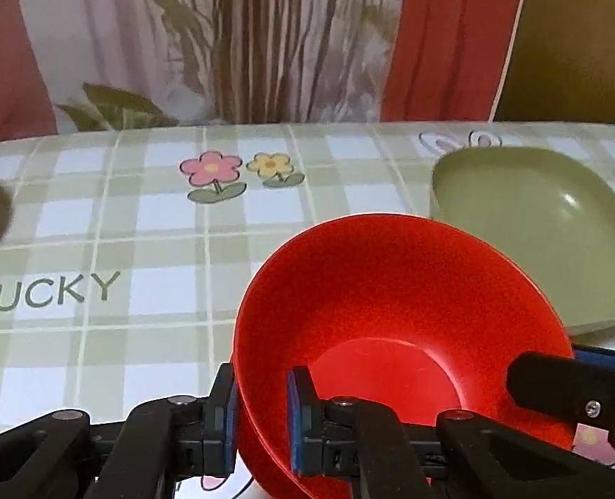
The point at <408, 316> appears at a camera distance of 217 mm.
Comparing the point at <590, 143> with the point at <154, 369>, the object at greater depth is the point at <590, 143>.
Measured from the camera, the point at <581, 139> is 418 mm away.
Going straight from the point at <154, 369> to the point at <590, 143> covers 398 mm.
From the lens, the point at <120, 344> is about 241 mm away.
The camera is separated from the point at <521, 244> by 308 mm.
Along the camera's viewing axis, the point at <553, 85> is 439 mm out.
